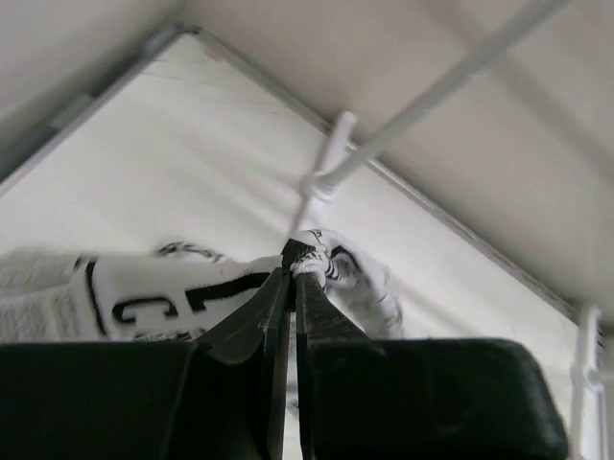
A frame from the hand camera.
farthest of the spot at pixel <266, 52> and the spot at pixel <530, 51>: the spot at pixel <266, 52>
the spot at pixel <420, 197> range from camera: 74.5 cm
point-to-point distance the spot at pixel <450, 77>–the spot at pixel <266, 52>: 37.6 cm
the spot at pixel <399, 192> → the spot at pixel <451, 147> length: 12.3 cm
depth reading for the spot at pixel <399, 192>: 72.7 cm
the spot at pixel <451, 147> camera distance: 68.4 cm
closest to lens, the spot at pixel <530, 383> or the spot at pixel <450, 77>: the spot at pixel <530, 383>
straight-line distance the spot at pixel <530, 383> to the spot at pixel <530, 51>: 62.7 cm
